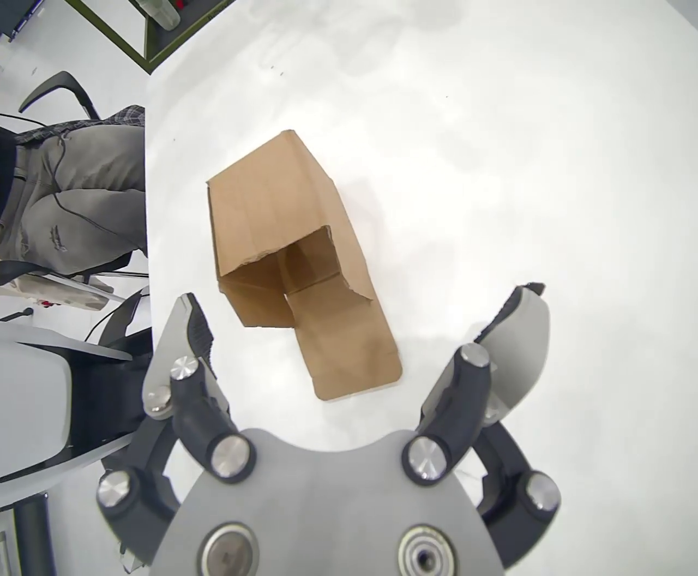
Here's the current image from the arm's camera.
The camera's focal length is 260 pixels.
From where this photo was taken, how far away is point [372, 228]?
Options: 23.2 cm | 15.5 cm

23.2 cm

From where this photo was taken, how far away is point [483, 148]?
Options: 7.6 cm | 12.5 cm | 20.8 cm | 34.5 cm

20.8 cm

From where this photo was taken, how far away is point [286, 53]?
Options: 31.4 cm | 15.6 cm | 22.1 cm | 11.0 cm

31.4 cm

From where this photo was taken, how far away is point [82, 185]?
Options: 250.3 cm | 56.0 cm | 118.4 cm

56.0 cm

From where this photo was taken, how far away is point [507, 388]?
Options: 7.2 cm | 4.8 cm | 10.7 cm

7.2 cm

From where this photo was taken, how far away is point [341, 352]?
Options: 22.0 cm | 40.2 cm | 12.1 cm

22.0 cm

